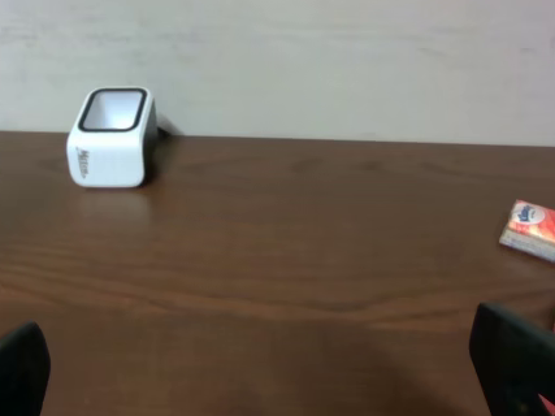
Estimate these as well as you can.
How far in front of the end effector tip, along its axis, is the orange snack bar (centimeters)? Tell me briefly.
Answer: 24.5 cm forward.
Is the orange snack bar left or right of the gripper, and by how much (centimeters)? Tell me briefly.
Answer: Estimate: 26.3 cm to the right.
